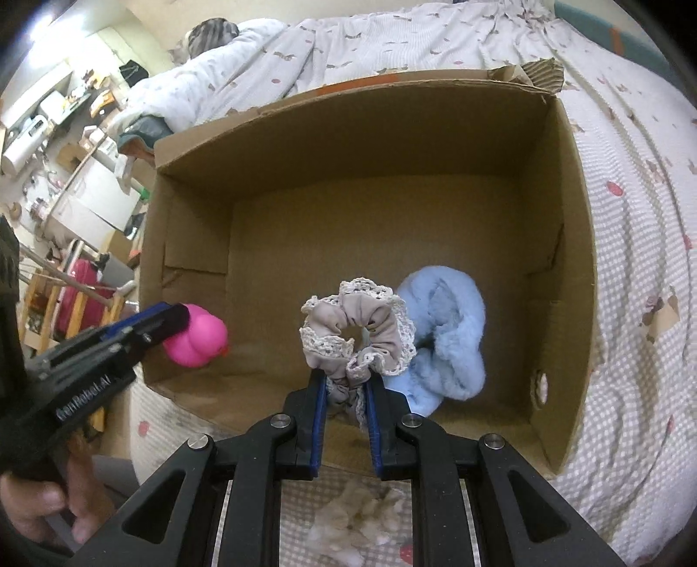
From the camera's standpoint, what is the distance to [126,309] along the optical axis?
1191 millimetres

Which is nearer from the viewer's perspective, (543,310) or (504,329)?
(543,310)

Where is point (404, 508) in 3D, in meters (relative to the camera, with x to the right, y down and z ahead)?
(0.040, 0.145, 0.144)

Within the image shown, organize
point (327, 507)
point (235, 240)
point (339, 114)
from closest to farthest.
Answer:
1. point (339, 114)
2. point (327, 507)
3. point (235, 240)

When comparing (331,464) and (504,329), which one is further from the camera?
(504,329)

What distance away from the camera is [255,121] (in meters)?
0.125

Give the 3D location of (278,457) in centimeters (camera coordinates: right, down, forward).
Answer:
(-1.9, 4.4, 6.5)

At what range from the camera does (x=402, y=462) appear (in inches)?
2.47

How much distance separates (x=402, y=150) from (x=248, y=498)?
0.636 ft

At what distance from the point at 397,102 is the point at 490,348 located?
164mm

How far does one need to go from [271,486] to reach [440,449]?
45mm

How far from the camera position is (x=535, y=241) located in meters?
0.139

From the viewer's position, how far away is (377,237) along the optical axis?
20.4 cm

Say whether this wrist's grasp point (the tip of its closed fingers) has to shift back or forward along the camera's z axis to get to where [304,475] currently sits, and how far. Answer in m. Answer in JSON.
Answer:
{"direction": "back", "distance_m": 0.065}

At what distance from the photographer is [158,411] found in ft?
0.817

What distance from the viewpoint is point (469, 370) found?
0.130 metres

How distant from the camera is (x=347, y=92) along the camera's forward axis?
10.5 centimetres

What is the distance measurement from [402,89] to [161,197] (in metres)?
0.199

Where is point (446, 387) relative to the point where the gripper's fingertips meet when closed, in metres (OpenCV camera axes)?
(0.056, 0.012, 0.011)

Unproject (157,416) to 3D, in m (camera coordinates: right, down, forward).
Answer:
(-0.235, 0.142, 0.247)

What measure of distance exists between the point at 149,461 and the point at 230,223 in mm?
311

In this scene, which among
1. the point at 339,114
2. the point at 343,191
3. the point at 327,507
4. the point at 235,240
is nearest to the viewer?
the point at 339,114

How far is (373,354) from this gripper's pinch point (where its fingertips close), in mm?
30

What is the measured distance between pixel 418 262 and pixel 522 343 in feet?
0.318

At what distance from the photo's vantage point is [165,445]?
8.96 inches

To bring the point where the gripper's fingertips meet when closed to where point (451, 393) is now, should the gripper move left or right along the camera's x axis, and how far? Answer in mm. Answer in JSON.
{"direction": "right", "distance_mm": 59}

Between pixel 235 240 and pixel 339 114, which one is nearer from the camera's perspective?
pixel 339 114
